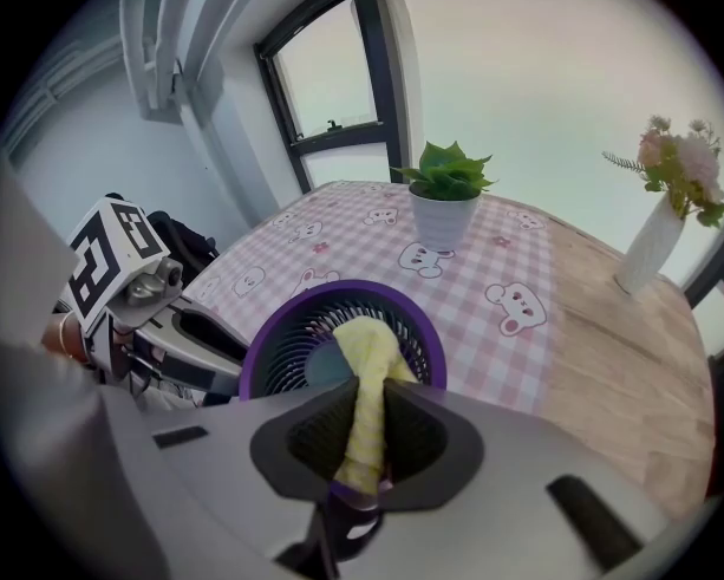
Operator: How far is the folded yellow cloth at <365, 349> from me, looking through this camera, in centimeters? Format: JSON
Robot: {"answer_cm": 11.0}
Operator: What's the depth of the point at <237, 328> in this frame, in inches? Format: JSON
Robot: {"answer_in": 10.7}
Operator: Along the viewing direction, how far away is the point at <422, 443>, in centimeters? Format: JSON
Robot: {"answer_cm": 6.4}
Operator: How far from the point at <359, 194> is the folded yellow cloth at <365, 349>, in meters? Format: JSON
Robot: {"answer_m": 0.535}
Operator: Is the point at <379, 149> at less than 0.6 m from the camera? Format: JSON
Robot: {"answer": false}
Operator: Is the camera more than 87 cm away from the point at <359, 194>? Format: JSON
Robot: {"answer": false}
